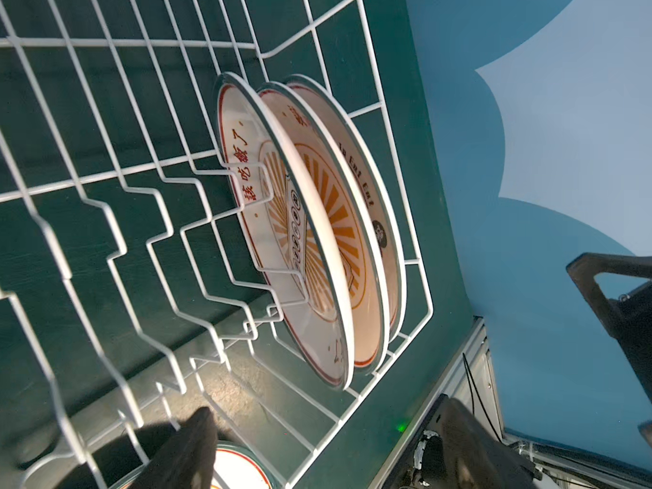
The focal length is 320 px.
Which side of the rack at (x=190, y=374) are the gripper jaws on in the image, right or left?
Right.
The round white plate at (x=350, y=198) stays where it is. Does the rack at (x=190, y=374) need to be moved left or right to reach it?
Right.
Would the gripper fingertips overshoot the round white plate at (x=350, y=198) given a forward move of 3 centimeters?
No.
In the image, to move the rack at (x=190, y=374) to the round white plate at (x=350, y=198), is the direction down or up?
Up.
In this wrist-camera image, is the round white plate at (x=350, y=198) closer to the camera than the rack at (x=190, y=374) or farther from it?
Closer.
